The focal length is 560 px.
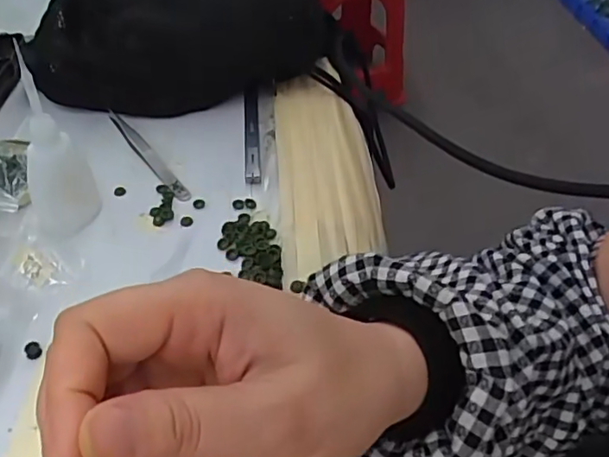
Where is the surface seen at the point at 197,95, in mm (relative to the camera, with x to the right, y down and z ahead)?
(-89, -111, 458)

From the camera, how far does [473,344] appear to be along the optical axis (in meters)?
0.222

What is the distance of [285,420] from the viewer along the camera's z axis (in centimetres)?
15.9

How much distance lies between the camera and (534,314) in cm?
28.9

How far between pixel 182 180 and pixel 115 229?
6.1cm

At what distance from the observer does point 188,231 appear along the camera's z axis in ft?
1.199

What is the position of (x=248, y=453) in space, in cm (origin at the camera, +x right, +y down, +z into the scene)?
(-1.6, 6.3, 15.7)

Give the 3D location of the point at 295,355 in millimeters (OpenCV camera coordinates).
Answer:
(-3, 38, 171)

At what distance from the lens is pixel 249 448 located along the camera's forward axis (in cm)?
15.6

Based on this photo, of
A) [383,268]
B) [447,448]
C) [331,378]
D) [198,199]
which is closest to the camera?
[331,378]

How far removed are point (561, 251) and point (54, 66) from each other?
38.6 centimetres

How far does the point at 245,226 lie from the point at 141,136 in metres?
0.133

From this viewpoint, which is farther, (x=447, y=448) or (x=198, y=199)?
(x=198, y=199)

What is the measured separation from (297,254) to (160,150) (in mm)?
146

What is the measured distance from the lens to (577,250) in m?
0.334

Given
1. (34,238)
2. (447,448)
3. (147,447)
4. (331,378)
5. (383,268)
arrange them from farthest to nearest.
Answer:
(34,238)
(383,268)
(447,448)
(331,378)
(147,447)

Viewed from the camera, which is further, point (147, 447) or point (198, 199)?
point (198, 199)

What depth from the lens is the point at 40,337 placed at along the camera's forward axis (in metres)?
0.295

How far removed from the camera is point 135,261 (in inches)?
13.33

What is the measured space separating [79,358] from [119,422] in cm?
2.2

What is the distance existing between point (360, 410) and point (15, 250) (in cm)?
26.3

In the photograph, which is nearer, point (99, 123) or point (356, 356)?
point (356, 356)

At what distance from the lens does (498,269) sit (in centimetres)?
32.7
